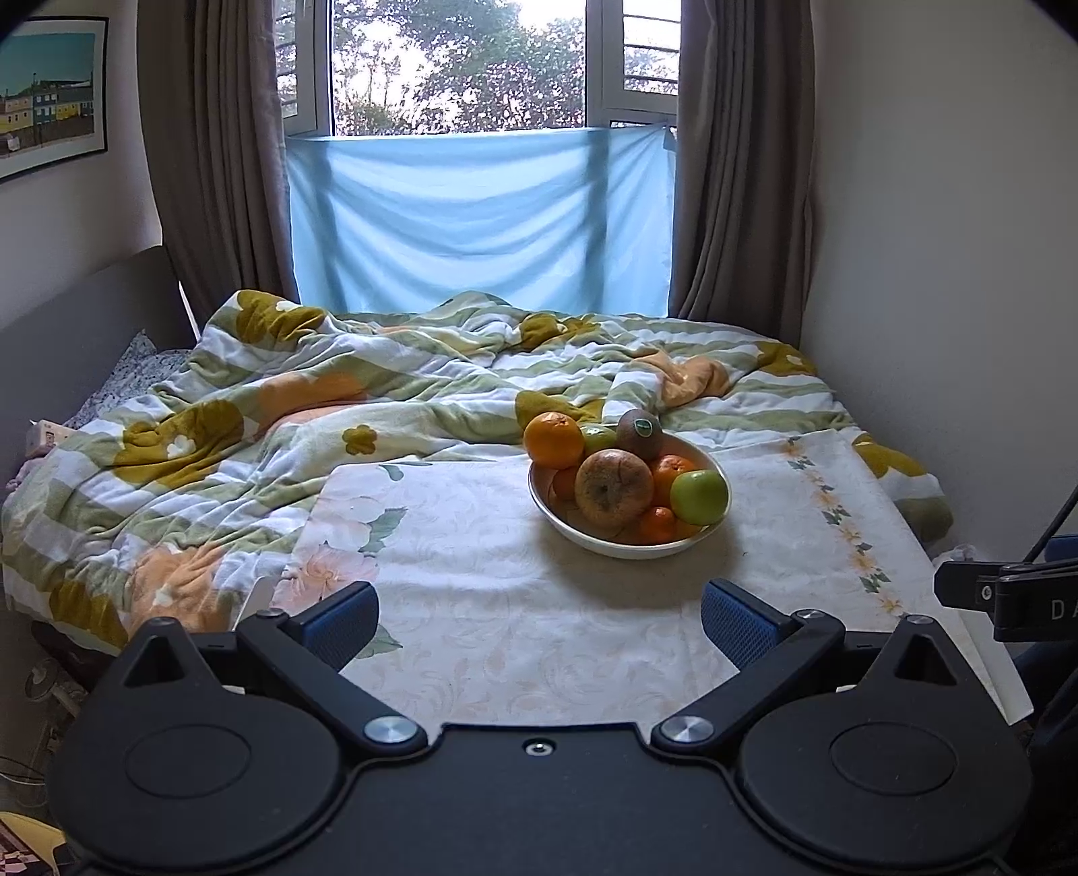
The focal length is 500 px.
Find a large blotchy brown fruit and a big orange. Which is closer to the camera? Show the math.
Large blotchy brown fruit: at (613, 488), depth ≈ 42.6 cm
Big orange: at (553, 441), depth ≈ 47.0 cm
Depths: 42.6 < 47.0
Answer: large blotchy brown fruit
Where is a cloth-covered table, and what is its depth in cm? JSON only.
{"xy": [486, 606], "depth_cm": 39.8}
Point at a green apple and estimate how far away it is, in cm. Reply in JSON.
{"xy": [701, 497], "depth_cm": 41.8}
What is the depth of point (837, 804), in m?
0.041
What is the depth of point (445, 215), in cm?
147.6
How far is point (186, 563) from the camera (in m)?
0.662
